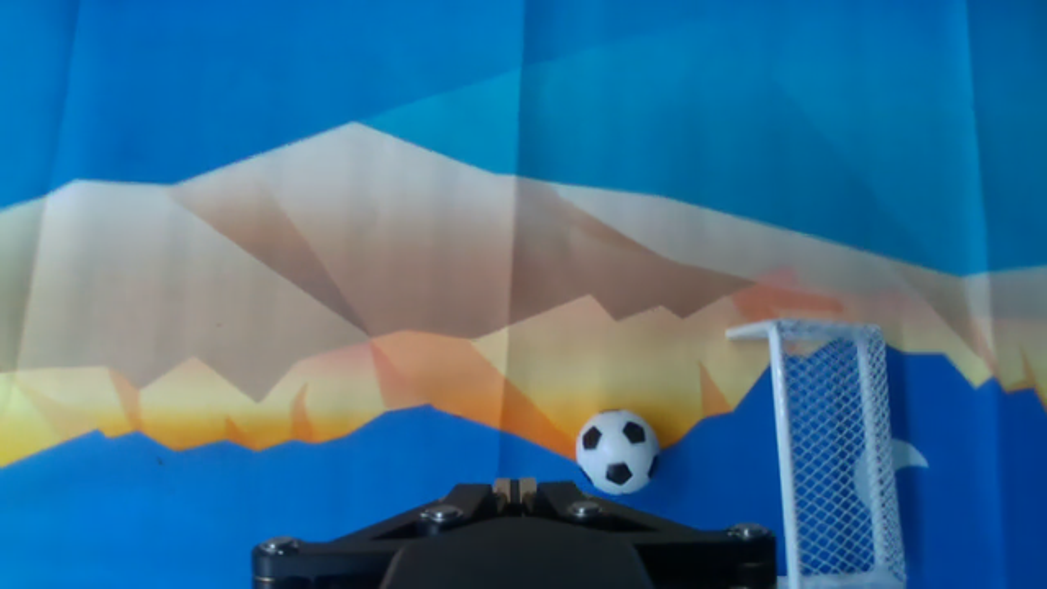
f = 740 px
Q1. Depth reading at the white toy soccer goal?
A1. about 318 mm

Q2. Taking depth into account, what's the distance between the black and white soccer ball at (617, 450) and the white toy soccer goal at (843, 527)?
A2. about 111 mm

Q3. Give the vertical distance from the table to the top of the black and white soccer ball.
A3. about 31 mm

